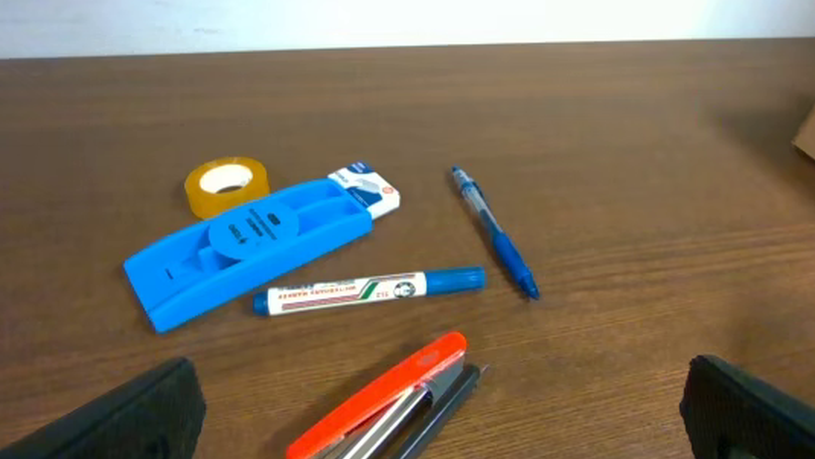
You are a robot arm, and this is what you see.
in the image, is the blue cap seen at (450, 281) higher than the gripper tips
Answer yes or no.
Yes
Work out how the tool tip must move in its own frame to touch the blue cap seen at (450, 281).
Right by 0.2 cm, down by 10.6 cm, forward by 18.7 cm
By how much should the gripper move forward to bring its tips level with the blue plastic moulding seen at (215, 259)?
17.6 cm
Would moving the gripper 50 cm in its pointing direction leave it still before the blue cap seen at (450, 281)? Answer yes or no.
No
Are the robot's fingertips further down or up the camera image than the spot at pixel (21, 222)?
Down
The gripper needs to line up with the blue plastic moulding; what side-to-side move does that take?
Left by 13.7 cm
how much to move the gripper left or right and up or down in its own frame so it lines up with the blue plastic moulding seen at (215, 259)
Left by 13.7 cm, down by 8.4 cm
